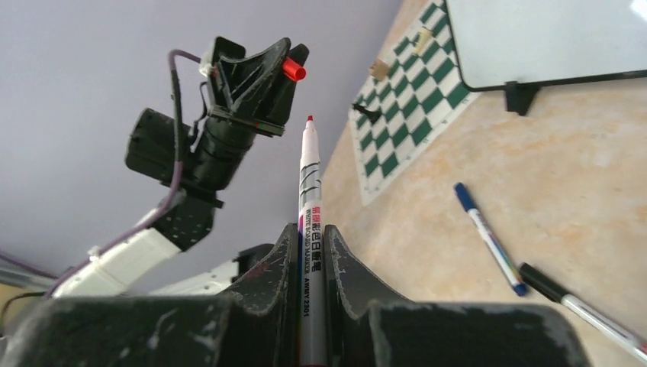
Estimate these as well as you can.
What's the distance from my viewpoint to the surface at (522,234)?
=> 29.7 cm
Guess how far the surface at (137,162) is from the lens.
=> 36.4 cm
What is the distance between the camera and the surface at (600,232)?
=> 24.4 cm
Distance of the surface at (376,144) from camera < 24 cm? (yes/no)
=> No
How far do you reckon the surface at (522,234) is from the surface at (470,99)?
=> 20.1 cm
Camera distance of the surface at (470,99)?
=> 42.5 cm
